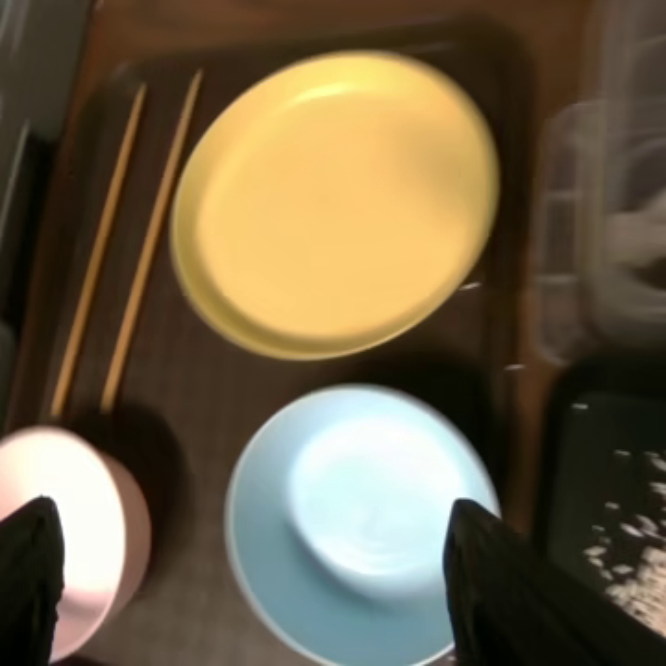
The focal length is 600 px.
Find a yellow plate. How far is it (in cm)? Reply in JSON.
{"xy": [335, 202], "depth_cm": 35.1}
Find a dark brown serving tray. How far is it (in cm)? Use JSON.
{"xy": [204, 389], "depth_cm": 35.8}
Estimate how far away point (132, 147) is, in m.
0.426
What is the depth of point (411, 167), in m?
0.335
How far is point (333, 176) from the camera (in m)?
0.355
